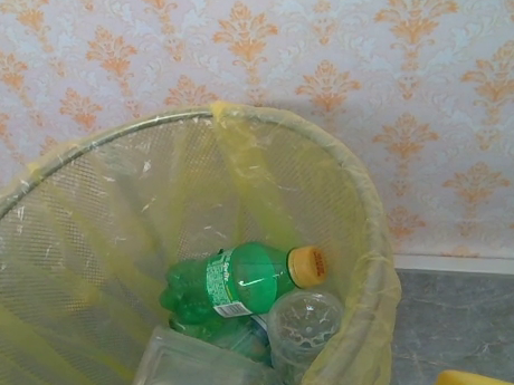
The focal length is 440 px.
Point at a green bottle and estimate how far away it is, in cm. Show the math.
Position in the image: (239, 281)
Edge pixels: (237, 246), (247, 314)
Size in pixels = √((247 - 237)² + (314 - 246)²) = 69 px
Actual size ≈ 5.6 cm
Depth = focal length · actual size / size in pixels = 440 · 5.6 / 69 = 35.7 cm
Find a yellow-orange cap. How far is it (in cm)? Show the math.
Position in the image: (306, 261)
Edge pixels: (302, 246), (311, 285)
Size in pixels = √((311 - 302)² + (285 - 246)²) = 40 px
Actual size ≈ 3.0 cm
Depth = focal length · actual size / size in pixels = 440 · 3.0 / 40 = 33.0 cm
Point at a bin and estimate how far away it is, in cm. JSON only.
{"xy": [45, 304], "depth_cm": 34.0}
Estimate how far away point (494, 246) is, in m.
0.503
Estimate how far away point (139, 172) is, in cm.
35.5
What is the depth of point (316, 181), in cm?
28.6
